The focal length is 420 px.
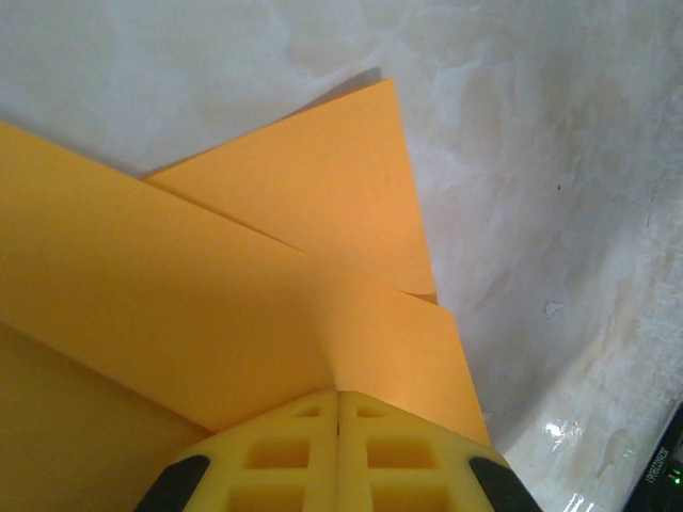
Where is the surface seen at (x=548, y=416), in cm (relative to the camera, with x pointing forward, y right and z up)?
(18.2, 9.3, -6.9)

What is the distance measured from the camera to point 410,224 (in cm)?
9.6

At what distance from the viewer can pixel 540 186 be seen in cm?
14.1

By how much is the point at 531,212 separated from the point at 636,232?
11.9 cm

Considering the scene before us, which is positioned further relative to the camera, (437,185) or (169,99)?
(437,185)

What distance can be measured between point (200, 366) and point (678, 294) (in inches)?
14.32

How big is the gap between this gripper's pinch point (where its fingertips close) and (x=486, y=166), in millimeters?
78

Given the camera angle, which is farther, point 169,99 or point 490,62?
point 490,62

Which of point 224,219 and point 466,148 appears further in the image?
point 466,148

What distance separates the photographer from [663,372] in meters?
0.319

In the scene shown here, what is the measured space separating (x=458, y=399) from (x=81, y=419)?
99mm

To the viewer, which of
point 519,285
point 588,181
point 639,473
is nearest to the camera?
point 519,285

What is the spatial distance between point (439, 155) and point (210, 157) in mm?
60

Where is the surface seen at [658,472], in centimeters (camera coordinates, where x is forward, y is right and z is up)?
(34.4, 26.8, -17.6)

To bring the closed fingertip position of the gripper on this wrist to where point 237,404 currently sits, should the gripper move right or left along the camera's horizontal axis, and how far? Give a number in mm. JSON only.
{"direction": "left", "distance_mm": 18}

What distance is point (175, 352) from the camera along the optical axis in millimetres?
65

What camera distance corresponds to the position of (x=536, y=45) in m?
0.124

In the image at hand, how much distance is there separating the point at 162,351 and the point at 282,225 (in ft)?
0.093

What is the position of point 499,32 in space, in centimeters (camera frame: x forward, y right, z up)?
(11.1, 4.4, 6.1)

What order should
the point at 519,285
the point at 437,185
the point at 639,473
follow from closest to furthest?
the point at 437,185 → the point at 519,285 → the point at 639,473

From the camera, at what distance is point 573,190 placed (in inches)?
6.23

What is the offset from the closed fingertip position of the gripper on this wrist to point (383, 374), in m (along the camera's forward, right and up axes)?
(0.005, 0.011, 0.007)

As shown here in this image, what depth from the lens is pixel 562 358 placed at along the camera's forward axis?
18.2cm

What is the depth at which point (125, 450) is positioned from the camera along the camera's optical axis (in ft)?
0.213

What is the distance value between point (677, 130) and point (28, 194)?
299mm

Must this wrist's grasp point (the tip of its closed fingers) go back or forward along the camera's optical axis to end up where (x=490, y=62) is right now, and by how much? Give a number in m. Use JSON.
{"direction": "forward", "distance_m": 0.018}

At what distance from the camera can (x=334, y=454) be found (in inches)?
2.57
